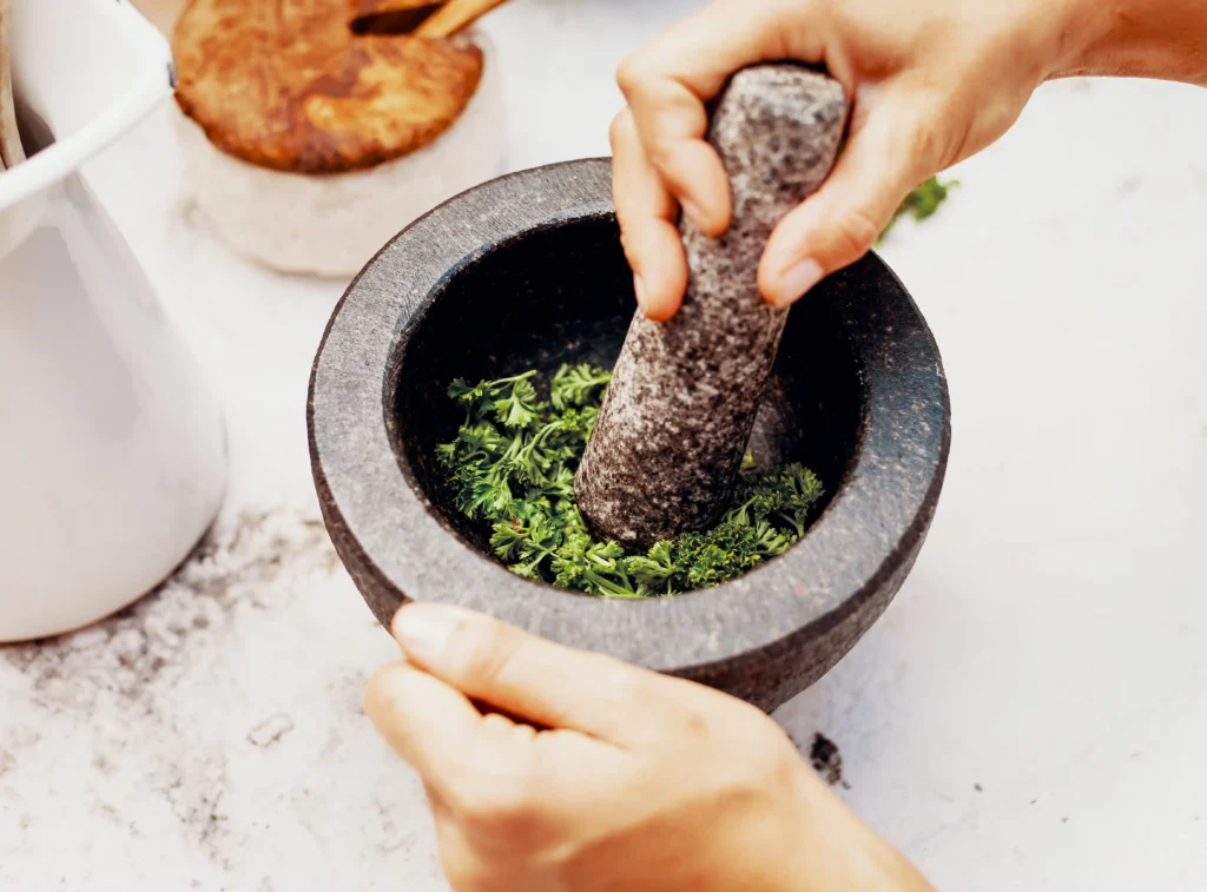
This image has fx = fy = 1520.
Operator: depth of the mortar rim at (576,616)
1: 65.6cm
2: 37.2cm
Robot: 2
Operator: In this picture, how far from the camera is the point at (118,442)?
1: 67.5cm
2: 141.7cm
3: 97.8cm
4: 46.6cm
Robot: 4
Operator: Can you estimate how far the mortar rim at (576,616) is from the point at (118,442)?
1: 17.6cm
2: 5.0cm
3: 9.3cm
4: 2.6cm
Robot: 1
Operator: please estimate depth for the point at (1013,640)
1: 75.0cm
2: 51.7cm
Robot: 2
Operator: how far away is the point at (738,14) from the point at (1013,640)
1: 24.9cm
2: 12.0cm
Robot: 1
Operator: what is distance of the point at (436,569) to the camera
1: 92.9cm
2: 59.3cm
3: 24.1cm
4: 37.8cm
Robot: 4
